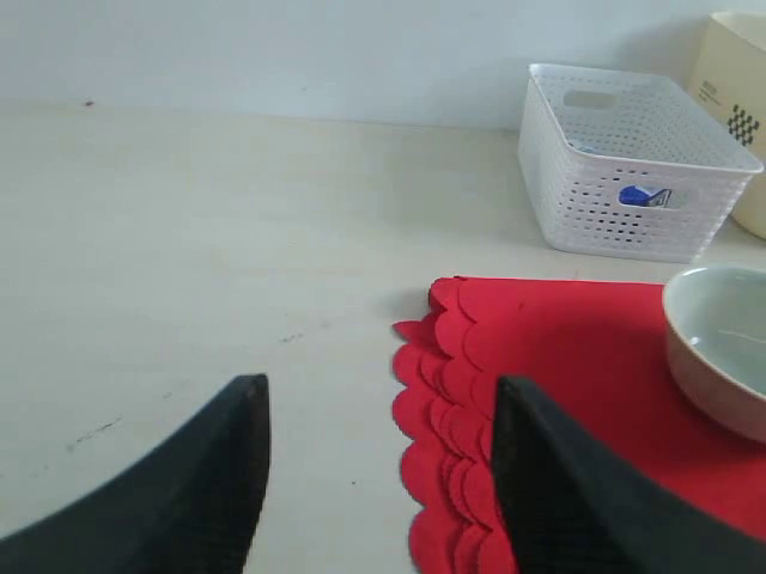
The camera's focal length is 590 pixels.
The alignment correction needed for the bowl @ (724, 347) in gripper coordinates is 22 centimeters to the right and 12 centimeters down.
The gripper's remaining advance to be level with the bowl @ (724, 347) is 24 centimeters.
